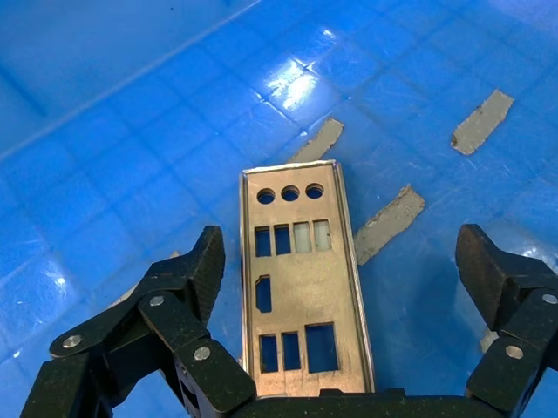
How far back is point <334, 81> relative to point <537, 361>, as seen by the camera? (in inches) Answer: 5.2 in
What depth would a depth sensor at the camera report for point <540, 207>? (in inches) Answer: 6.4 in
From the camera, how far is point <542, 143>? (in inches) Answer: 7.0 in
